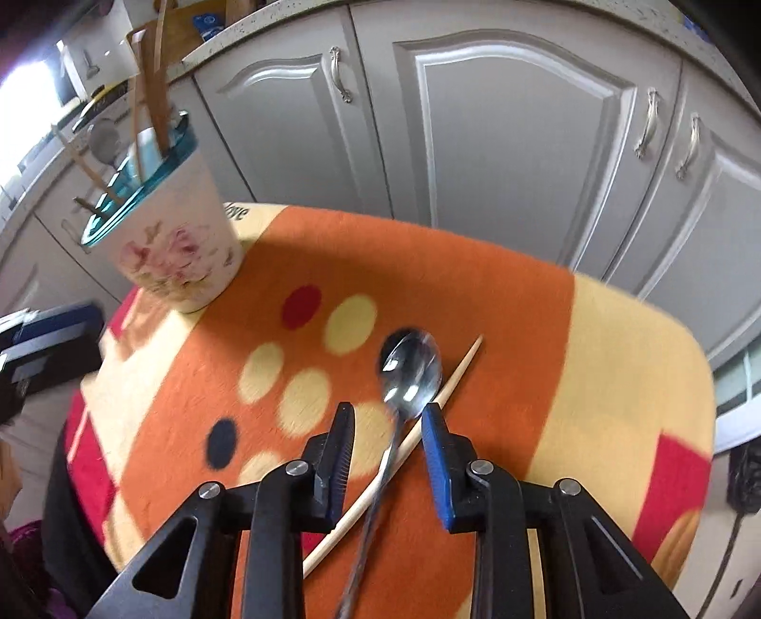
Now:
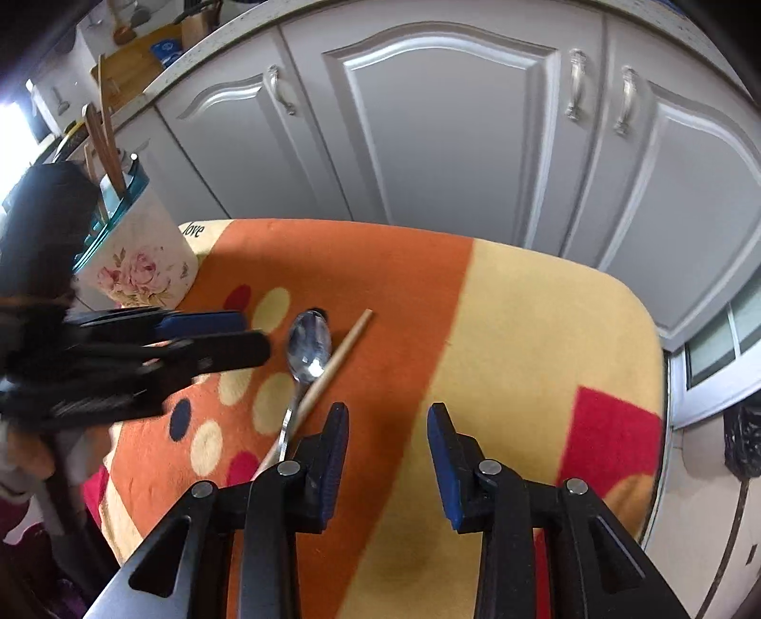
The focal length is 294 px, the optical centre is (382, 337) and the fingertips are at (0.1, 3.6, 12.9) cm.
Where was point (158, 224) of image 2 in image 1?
[204, 197]
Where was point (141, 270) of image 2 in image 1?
[178, 251]
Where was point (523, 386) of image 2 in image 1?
[620, 429]
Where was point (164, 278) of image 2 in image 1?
[205, 263]
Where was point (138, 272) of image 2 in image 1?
[174, 252]
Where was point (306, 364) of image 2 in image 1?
[411, 396]
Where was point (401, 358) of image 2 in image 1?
[515, 395]
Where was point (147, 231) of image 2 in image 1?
[192, 203]
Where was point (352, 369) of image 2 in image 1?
[464, 405]
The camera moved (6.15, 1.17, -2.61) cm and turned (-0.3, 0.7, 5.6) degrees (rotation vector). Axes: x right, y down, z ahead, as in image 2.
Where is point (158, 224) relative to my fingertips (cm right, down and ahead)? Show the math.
Match in image 1: (204, 197)
Lens distortion: too large to triangulate
Depth by eye ≈ 19.1 cm
Right of the camera ≈ -20.1 cm
Down from the camera ≈ -10.1 cm
From the fingertips = (right, down, depth) − fingertips = (-20.1, -10.1, 19.1) − (0.1, 3.6, 12.9) = (-20.2, -13.7, 6.2) cm
Between the fingers? no
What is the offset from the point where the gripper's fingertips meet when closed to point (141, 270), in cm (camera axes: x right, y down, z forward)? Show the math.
Match in image 1: (178, 251)
Lens distortion: too large to triangulate
Depth by eye ≈ 18.8 cm
Right of the camera ≈ -21.3 cm
Down from the camera ≈ -5.9 cm
From the fingertips = (right, down, depth) − fingertips = (-21.3, -5.9, 18.8) − (0.1, 3.6, 12.9) = (-21.4, -9.5, 5.9) cm
Between the fingers? no
